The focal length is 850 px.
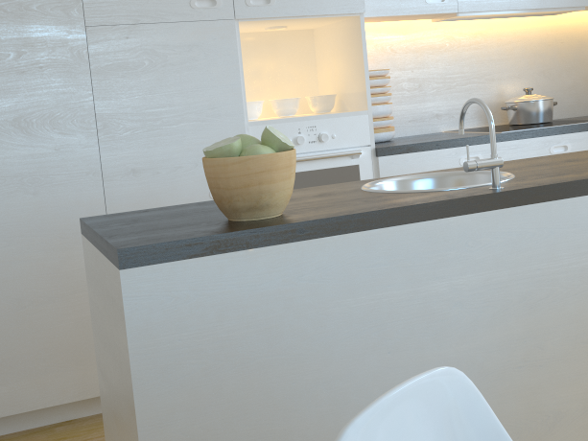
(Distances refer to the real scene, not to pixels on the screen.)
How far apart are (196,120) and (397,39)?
4.69 feet

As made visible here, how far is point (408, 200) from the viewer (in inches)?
74.8

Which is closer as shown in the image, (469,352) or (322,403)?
(322,403)

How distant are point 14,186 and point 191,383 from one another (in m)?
1.84

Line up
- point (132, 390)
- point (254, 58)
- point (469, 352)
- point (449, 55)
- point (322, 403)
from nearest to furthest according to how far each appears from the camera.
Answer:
point (132, 390)
point (322, 403)
point (469, 352)
point (254, 58)
point (449, 55)

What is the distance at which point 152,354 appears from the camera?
1662mm

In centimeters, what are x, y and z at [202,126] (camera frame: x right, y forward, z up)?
(-37, 349, 39)

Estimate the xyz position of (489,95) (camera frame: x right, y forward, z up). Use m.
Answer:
(1.09, 4.63, 0.69)

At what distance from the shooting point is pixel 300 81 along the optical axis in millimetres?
4228

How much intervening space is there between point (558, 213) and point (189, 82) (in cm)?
189

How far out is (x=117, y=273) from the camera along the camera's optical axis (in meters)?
1.65

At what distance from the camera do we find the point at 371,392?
1838 mm

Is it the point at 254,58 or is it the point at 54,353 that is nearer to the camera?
the point at 54,353

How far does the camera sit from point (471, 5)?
13.4ft

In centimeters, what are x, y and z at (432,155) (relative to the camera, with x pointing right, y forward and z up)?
(64, 387, 30)

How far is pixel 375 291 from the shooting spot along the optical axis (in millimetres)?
1817

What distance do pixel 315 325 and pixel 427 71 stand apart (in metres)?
2.96

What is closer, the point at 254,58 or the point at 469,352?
the point at 469,352

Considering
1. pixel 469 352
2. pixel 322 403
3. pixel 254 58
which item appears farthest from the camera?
pixel 254 58

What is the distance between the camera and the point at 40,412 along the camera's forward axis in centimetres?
347

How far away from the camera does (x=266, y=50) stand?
415cm

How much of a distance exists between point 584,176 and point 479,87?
2.67 meters

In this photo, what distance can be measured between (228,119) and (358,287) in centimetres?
185
